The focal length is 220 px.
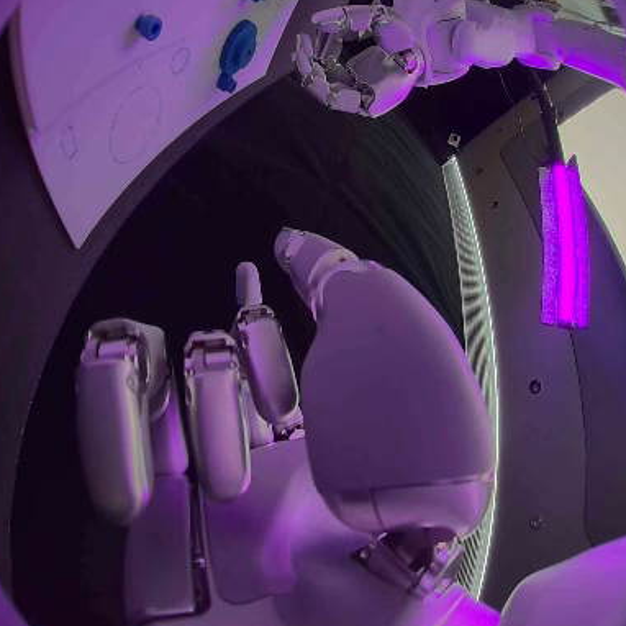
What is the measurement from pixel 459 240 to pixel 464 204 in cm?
41.8

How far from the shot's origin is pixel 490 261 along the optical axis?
1586 mm

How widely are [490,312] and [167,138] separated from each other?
206.5 centimetres

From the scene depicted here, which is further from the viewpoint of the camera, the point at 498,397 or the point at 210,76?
the point at 498,397

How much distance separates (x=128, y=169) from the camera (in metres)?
0.15

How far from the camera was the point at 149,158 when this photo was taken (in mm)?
178

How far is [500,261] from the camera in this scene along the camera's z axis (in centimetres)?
148.6

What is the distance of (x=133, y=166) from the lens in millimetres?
159

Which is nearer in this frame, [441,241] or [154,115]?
[154,115]

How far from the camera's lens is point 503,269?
1.44 metres

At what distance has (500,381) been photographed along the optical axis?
3.998 feet

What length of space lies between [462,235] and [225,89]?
8.129 feet

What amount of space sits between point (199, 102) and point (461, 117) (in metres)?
3.25

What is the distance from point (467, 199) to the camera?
202.5cm

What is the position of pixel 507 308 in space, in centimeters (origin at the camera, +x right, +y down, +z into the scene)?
(151.6, -1.8, 133.2)

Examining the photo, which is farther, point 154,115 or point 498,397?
point 498,397

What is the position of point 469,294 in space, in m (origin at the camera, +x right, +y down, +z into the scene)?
(1.421, -0.131, 1.709)

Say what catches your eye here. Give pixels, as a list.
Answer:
- gear (236, 46)
- board (120, 113)
